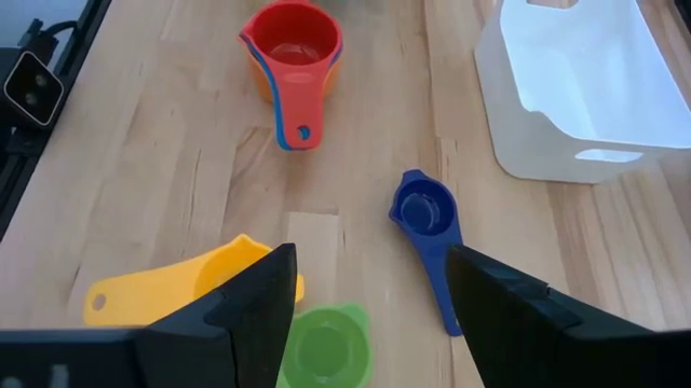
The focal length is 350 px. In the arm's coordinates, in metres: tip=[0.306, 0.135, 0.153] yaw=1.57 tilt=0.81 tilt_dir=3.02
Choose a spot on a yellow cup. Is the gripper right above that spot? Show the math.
Yellow cup: at (177, 290)
Going straight down, the gripper lands at: (331, 312)
Gap right in the image ≈ -0.101 m
Gap up in the image ≈ 0.010 m
Image right, in the arm's axes = (cos(yaw), sin(yaw)) = (cos(1.57), sin(1.57)) = (0.001, 1.000)
Image up, in the arm's axes = (-sin(yaw), cos(yaw)) = (-1.000, 0.001)
Move = gap right · image right + gap up · image up = -0.101 · (0.001, 1.000) + 0.010 · (-1.000, 0.001) = (-0.010, -0.101) m
New position = tip + move = (0.306, 0.135) + (-0.010, -0.101) = (0.296, 0.034) m
Distance to move = √((-0.010)² + (-0.101)²) = 0.101 m
Lined up (within 0.02 m)? 0.101 ≥ 0.02, so no
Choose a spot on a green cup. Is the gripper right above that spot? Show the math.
Green cup: at (323, 345)
Going straight down, the gripper lands at: (331, 312)
Gap right in the image ≈ -0.004 m
Gap up in the image ≈ -0.021 m
Image right, in the arm's axes = (cos(yaw), sin(yaw)) = (cos(1.57), sin(1.57)) = (0.001, 1.000)
Image up, in the arm's axes = (-sin(yaw), cos(yaw)) = (-1.000, 0.001)
Move = gap right · image right + gap up · image up = -0.004 · (0.001, 1.000) + (-0.021) · (-1.000, 0.001) = (0.021, -0.004) m
New position = tip + move = (0.306, 0.135) + (0.021, -0.004) = (0.327, 0.131) m
Distance to move = √(0.021² + (-0.004)²) = 0.021 m
Lined up (within 0.02 m)? 0.021 ≥ 0.02, so no
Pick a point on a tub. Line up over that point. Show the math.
Tub: at (528, 119)
Going straight down, the gripper lands at: (331, 312)
Gap right in the image ≈ 0.161 m
Gap up in the image ≈ 0.156 m
Image right, in the arm's axes = (cos(yaw), sin(yaw)) = (cos(1.57), sin(1.57)) = (0.001, 1.000)
Image up, in the arm's axes = (-sin(yaw), cos(yaw)) = (-1.000, 0.001)
Move = gap right · image right + gap up · image up = 0.161 · (0.001, 1.000) + 0.156 · (-1.000, 0.001) = (-0.156, 0.161) m
New position = tip + move = (0.306, 0.135) + (-0.156, 0.161) = (0.150, 0.296) m
Distance to move = √((-0.156)² + 0.161²) = 0.224 m
Already lined up (within 0.02 m)? 0.224 ≥ 0.02, so no
